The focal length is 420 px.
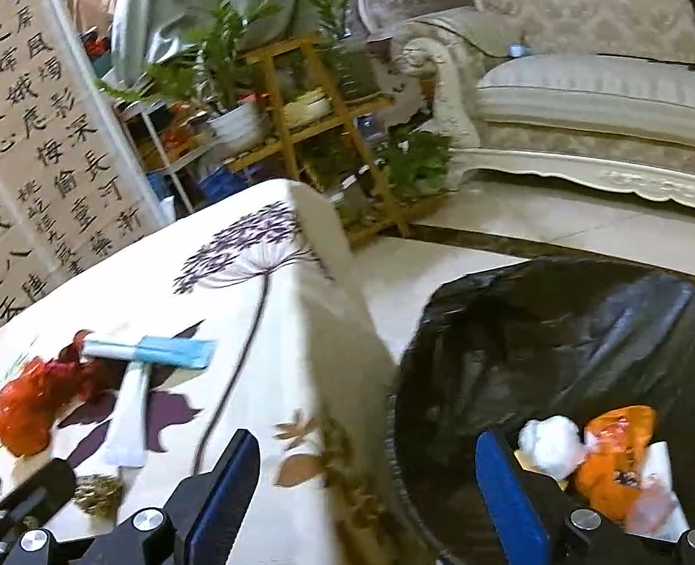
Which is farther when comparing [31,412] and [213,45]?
[213,45]

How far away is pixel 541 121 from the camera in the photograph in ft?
3.985

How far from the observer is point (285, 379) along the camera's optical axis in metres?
0.194

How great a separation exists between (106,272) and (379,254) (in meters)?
1.078

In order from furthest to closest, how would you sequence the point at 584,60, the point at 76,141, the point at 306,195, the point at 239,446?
the point at 584,60 → the point at 76,141 → the point at 306,195 → the point at 239,446

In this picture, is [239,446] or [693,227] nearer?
[239,446]

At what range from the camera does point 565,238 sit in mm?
1195

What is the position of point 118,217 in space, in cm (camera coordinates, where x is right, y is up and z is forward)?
(-61.9, 19.2, 101.1)

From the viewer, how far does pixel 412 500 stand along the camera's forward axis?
0.201m

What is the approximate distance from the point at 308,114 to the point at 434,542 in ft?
3.933

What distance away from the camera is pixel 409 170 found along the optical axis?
1365mm

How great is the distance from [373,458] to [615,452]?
165mm

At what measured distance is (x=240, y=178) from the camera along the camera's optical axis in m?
1.500

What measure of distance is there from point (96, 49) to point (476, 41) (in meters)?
1.450

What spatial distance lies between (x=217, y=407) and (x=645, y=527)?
26.6 cm

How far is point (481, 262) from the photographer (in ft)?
4.048

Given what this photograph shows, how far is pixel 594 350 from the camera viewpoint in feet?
0.912

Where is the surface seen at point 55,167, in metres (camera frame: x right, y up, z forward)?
(-0.740, 0.314, 0.847)

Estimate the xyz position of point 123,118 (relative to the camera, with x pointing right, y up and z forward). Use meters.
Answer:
(-0.712, 0.540, 1.126)

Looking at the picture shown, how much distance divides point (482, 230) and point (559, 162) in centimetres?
37.7

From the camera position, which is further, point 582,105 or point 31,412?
point 582,105

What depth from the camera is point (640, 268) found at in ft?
0.906

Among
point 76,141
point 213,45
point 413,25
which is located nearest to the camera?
point 76,141
